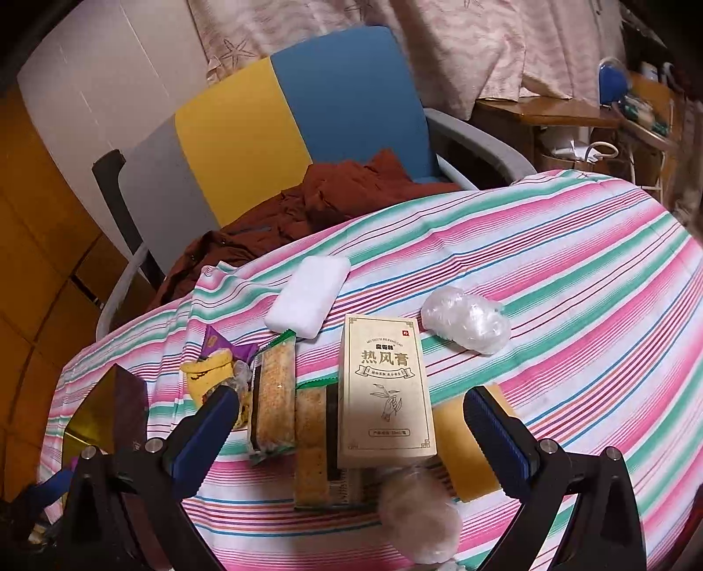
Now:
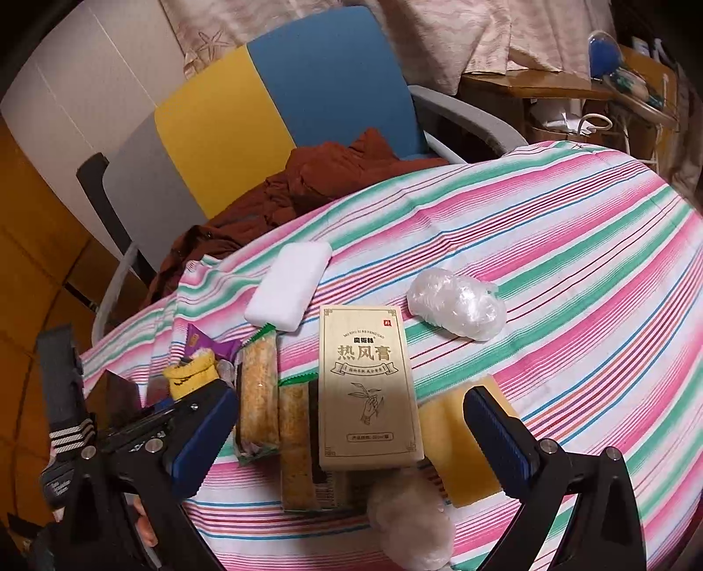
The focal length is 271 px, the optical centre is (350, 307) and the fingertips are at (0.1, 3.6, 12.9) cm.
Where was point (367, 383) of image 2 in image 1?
[388, 385]
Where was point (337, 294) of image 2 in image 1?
[355, 306]
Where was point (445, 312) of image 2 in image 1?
[456, 327]
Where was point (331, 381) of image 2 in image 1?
[355, 382]
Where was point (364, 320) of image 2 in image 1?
[385, 329]
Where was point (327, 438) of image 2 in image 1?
[350, 433]
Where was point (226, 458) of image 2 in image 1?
[237, 457]
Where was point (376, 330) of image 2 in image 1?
[396, 338]
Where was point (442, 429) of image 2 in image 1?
[452, 431]
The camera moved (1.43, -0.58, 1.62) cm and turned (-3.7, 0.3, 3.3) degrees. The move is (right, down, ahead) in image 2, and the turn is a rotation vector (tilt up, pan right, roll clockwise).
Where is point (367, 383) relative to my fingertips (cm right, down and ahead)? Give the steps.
In image 1: (388, 385)
Lens distortion: small
With the camera's turn undone = (388, 385) rotated by (3.7, -0.3, -3.3) degrees = (390, 364)
Parallax in x = 390 - 367 = 23 px
Pixels from centre = 390 - 350 = 40 px
Depth = (focal length * move right - pixels from centre * move ahead) / parallax = (271 * 1.43 - 40 * 1.62) / 23 = (387.53 - 64.8) / 23 = 322.73 / 23 = 14.0 cm
Right of the camera ≈ 0.9 cm
Down from the camera ≈ 4.1 cm
Offset = (right, down, depth) - fingertips = (0.9, 4.1, 14.0) - (0.1, 3.6, 12.9) = (0.8, 0.5, 1.1) cm
If I closed now, would that point be between the fingertips? maybe
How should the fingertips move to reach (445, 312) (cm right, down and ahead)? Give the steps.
In image 1: (456, 327)
Lens distortion: too large to triangulate
Estimated depth ≈ 17.7 cm
Right of the camera ≈ 6.5 cm
Down from the camera ≈ 0.4 cm
Offset = (right, down, depth) - fingertips = (6.5, 0.4, 17.7) - (0.1, 3.6, 12.9) = (6.4, -3.2, 4.8) cm
If I closed now, would that point be between the fingertips? no
